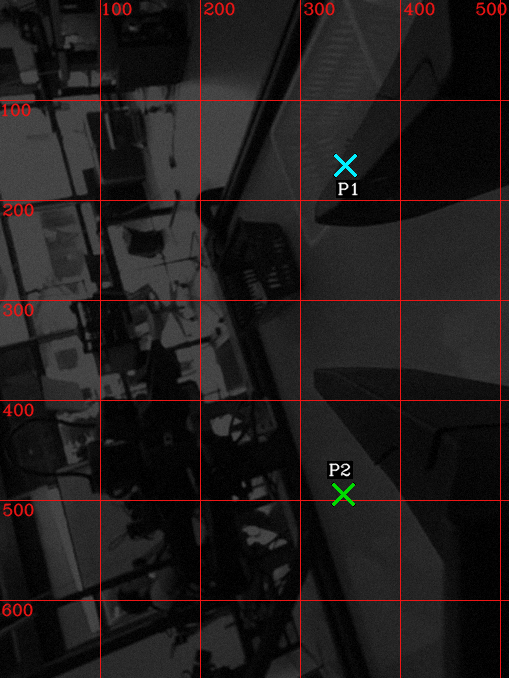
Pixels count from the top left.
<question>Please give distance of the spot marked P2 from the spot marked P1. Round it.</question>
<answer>62 cm.</answer>
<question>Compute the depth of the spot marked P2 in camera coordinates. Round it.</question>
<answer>65 cm.</answer>
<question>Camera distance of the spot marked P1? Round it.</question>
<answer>9 cm.</answer>
